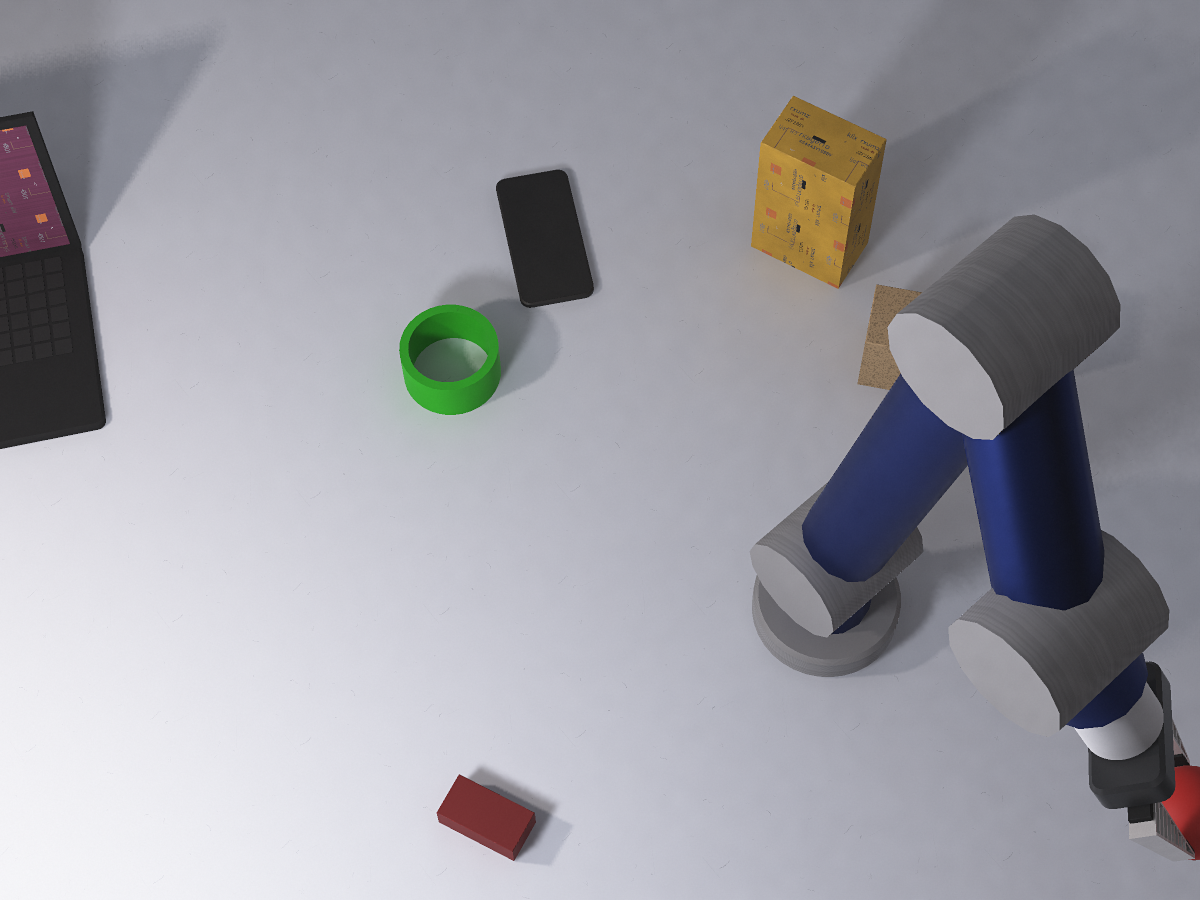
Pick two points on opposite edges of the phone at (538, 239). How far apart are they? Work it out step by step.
Real size ≈ 7.3 cm
Edges: (508, 246), (580, 230)
Size in pixels = √((580 - 508)² + (246 - 230)²) = 74 px
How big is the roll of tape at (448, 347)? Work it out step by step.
Real size ≈ 10.4 cm
Edges: (441, 305), (459, 413)
Size in pixels = √((459 - 441)² + (413 - 305)²) = 109 px
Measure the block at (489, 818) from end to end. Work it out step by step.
Real size ≈ 7.7 cm
Edges: (446, 796), (526, 837)
Size in pixels = √((526 - 446)² + (837 - 796)²) = 90 px
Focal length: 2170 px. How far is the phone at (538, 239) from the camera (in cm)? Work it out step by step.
Depth = focal length × real size / size in pixels = 2170 × 7.3 / 74 = 214.1 cm
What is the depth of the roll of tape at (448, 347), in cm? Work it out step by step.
Depth = focal length × real size / size in pixels = 2170 × 10.4 / 109 = 207.0 cm
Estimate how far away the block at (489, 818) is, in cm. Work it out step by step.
Depth = focal length × real size / size in pixels = 2170 × 7.7 / 90 = 185.7 cm
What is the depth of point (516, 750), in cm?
189.6
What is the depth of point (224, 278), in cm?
212.5
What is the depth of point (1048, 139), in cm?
219.1
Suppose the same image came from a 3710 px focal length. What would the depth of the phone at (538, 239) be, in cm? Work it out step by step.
Depth = focal length × real size / size in pixels = 3710 × 7.3 / 74 = 366.0 cm
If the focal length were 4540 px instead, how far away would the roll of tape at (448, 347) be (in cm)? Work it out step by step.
Depth = focal length × real size / size in pixels = 4540 × 10.4 / 109 = 433.2 cm
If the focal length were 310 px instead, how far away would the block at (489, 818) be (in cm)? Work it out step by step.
Depth = focal length × real size / size in pixels = 310 × 7.7 / 90 = 26.5 cm
